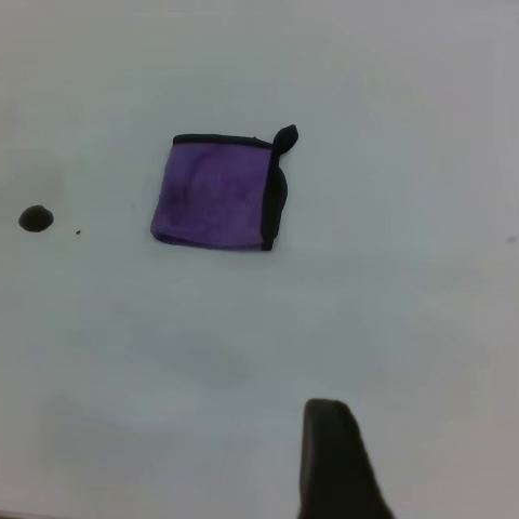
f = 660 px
Could you tell me the width of the purple rag? Report lengths in millimeters. Answer: 114
